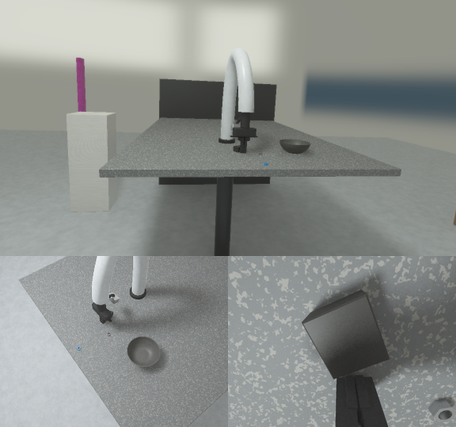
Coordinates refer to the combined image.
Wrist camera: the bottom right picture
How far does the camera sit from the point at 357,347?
0.253ft

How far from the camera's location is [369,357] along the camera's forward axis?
7.9 centimetres

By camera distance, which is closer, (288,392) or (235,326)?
(235,326)

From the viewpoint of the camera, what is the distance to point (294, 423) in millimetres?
137

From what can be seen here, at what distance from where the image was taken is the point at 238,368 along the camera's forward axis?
11.2cm

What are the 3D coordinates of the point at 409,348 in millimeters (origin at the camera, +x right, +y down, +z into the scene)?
(48, 5, 105)

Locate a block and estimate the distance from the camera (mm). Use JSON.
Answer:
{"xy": [346, 334], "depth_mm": 74}

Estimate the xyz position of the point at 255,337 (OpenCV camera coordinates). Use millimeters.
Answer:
(-60, -3, 102)

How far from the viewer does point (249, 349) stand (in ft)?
0.347

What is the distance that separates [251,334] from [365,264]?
0.284 ft

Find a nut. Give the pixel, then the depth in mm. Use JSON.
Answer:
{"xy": [441, 407], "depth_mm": 118}

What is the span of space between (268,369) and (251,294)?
0.181ft

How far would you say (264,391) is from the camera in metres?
0.121

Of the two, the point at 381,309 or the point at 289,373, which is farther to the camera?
the point at 289,373

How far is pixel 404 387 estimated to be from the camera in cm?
11.9

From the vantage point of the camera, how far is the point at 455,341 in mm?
103

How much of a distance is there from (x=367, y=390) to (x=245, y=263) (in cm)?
10.6

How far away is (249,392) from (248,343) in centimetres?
4.6
